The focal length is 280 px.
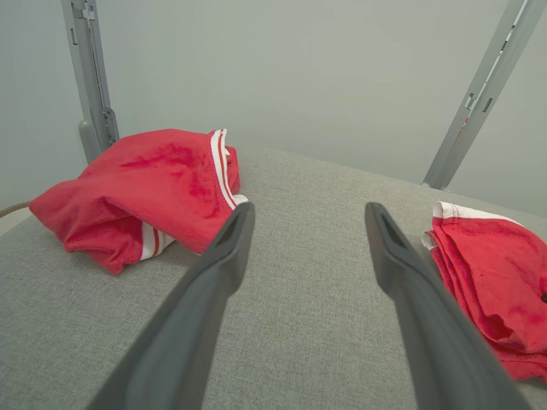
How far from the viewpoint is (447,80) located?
0.611 meters

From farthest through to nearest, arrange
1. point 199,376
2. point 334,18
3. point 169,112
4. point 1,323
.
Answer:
1. point 169,112
2. point 334,18
3. point 1,323
4. point 199,376

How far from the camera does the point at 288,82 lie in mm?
705

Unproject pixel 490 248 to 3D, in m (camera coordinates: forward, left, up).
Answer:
(0.257, -0.216, -0.044)

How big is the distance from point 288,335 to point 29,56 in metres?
0.723

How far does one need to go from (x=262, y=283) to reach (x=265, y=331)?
4.4 centimetres

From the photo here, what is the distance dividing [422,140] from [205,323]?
0.781m

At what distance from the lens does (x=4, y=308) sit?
226 mm

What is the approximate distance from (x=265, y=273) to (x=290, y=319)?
0.164 feet

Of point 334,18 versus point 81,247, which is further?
point 334,18

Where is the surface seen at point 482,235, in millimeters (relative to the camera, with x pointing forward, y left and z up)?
(271, -219, -32)

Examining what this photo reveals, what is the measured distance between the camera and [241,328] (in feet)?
0.747

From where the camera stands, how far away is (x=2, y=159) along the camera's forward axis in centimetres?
56.5

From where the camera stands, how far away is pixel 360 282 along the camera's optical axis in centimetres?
27.0

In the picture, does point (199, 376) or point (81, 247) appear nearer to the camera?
point (199, 376)

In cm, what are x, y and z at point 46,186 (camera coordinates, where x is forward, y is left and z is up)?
(68.3, 53.6, 4.4)

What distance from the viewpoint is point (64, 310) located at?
0.228 meters

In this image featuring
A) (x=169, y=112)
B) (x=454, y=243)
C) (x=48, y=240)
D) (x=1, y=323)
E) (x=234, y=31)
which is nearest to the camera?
(x=1, y=323)

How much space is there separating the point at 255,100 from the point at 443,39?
0.472 metres

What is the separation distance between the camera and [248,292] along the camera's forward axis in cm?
25.2

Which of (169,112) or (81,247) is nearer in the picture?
(81,247)

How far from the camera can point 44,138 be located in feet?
2.108

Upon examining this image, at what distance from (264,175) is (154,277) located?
211 millimetres
